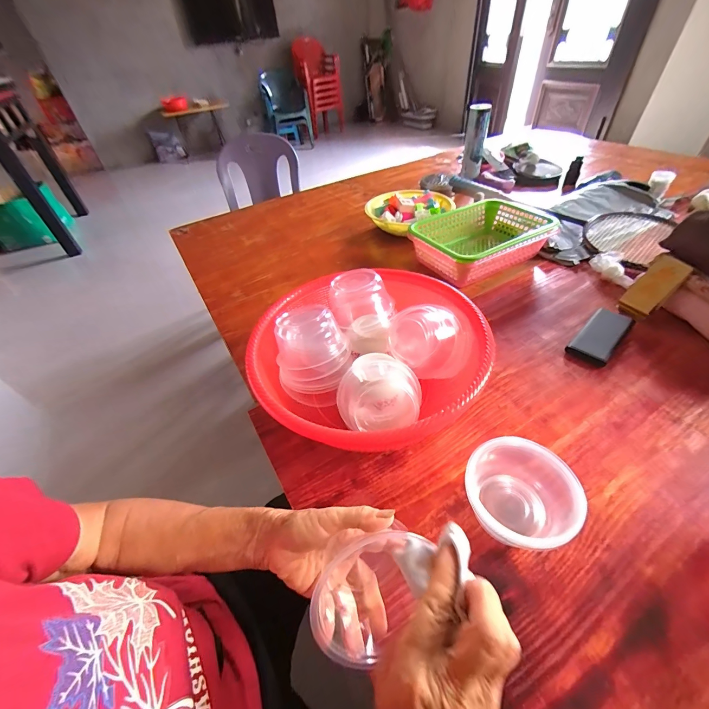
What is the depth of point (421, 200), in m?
0.923
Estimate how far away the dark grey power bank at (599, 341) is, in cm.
57.7
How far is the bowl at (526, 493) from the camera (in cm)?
37.2
